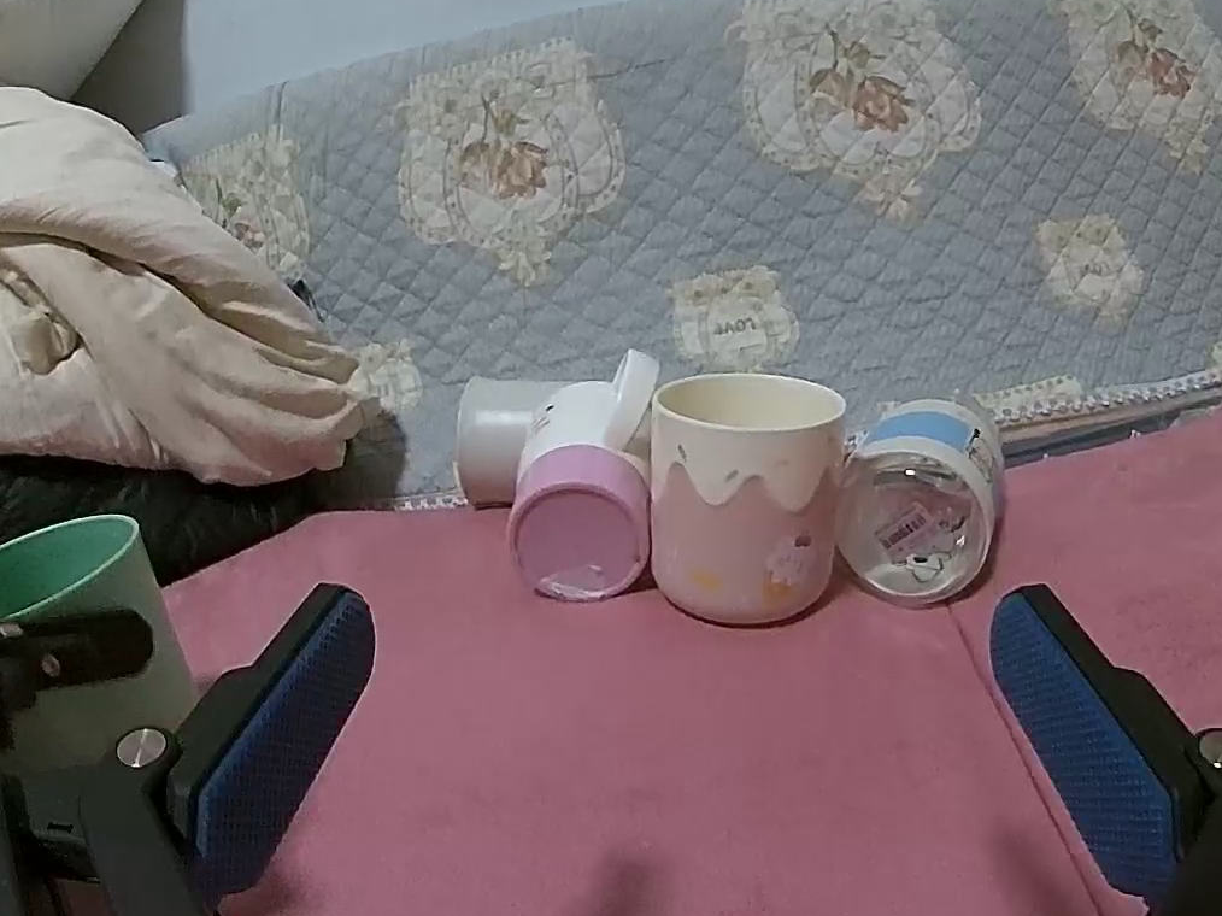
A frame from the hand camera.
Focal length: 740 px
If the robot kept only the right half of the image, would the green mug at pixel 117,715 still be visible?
no
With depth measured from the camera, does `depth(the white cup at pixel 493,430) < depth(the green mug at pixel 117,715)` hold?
no
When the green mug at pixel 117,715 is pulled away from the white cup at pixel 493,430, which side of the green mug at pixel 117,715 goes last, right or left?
right
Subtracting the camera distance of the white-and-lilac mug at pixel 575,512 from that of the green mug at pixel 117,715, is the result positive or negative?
negative
